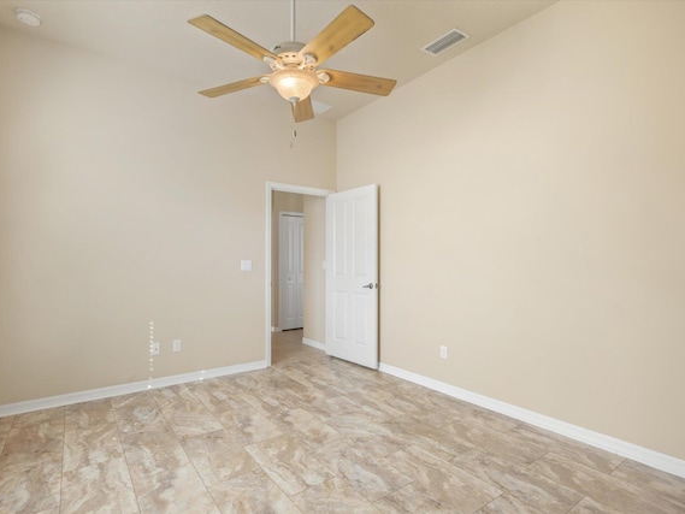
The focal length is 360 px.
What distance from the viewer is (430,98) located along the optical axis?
3639 millimetres

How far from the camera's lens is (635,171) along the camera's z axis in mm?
2317

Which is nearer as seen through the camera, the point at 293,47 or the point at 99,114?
the point at 293,47

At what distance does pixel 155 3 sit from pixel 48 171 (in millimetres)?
1662

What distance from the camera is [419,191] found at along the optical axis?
3.75m

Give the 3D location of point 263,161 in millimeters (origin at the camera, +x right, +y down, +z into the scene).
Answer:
(-948, -1130, 4238)

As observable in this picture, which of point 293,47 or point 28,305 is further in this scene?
point 28,305

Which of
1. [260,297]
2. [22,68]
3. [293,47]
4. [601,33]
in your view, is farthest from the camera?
[260,297]

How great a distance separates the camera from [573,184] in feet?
8.50

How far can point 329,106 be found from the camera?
4.38 meters

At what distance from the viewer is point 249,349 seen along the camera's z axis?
410 cm

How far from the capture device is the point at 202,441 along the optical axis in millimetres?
2474

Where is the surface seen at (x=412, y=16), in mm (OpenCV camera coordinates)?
(531, -1840, 2741)

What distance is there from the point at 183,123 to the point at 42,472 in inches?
123

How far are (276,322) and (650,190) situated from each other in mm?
5503

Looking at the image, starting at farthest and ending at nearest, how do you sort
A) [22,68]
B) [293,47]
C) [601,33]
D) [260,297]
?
[260,297] → [22,68] → [601,33] → [293,47]

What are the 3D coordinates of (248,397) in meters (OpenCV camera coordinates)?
(-0.86, 1.29, 3.27)

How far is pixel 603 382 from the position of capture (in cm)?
244

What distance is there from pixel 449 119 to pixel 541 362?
2.29m

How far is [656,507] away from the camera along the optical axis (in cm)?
186

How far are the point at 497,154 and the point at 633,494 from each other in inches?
95.8

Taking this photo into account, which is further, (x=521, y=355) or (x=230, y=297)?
(x=230, y=297)

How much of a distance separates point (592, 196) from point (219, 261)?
3.43 metres
